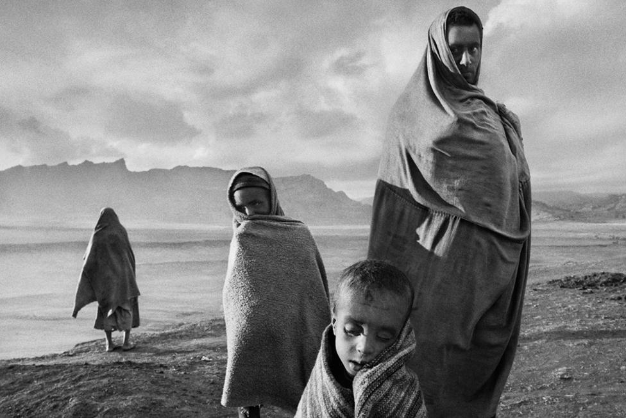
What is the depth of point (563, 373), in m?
4.730
